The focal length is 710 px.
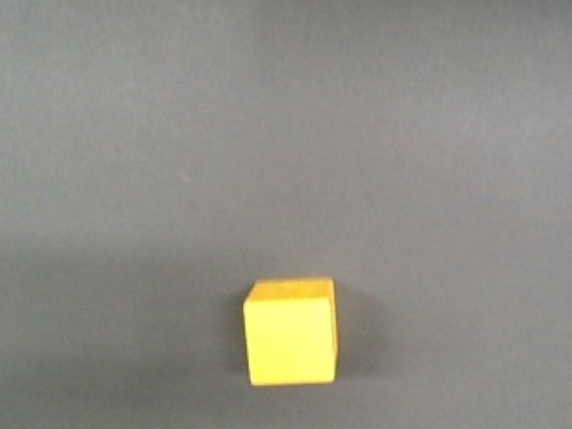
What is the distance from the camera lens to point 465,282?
44.0 centimetres

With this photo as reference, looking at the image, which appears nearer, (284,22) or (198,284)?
(284,22)

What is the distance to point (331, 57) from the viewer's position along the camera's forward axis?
42.8cm

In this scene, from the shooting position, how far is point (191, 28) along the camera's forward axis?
43.3cm

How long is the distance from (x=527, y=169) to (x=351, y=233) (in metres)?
0.116

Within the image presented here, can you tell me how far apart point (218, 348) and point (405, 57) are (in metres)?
0.219

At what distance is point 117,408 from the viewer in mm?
474

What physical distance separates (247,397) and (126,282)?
10.9 cm

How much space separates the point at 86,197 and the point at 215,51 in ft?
0.400

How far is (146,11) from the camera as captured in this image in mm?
434

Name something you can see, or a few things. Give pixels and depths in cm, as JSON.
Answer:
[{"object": "block", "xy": [291, 331], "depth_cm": 40.2}]

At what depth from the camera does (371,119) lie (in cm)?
43.0

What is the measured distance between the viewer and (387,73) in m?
0.426

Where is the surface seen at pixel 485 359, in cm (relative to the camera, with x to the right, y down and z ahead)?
(13.1, 9.4, 44.5)

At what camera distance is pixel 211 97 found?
0.438m

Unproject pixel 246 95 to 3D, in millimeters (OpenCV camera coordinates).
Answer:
(-23, -72, 436)
